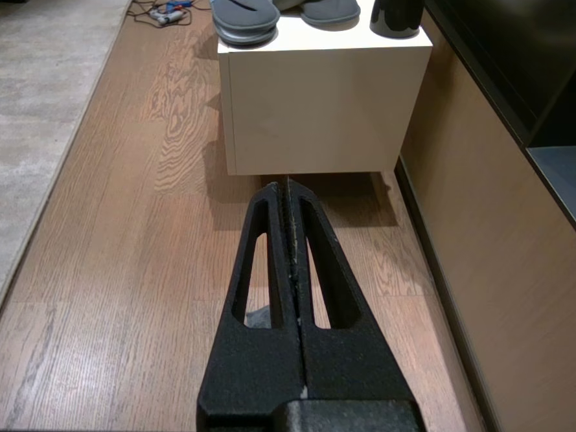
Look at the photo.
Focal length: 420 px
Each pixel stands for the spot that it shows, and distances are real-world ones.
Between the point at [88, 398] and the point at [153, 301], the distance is 210 mm.
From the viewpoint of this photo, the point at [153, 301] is 834 mm away.
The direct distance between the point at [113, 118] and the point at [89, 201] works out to 343 mm.
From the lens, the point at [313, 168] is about 948 mm away.
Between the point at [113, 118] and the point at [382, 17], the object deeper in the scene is the point at [113, 118].
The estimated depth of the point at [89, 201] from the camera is 1001 mm.
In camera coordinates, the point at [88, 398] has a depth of 702 mm.
